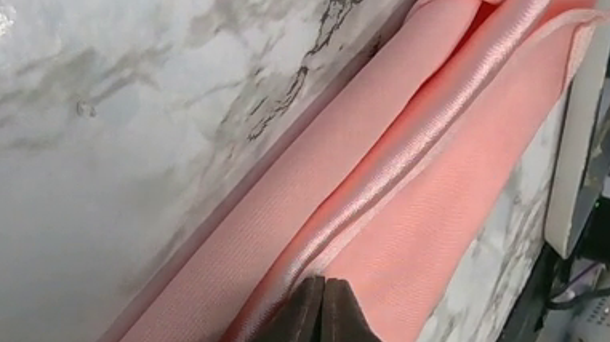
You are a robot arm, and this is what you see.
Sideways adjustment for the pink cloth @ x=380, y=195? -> Roughly 1.4 centimeters right for the pink cloth @ x=380, y=195.
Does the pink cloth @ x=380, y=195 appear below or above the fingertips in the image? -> The pink cloth @ x=380, y=195 appears above the fingertips in the image.
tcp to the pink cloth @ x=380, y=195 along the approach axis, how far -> Approx. 1.5 centimeters.
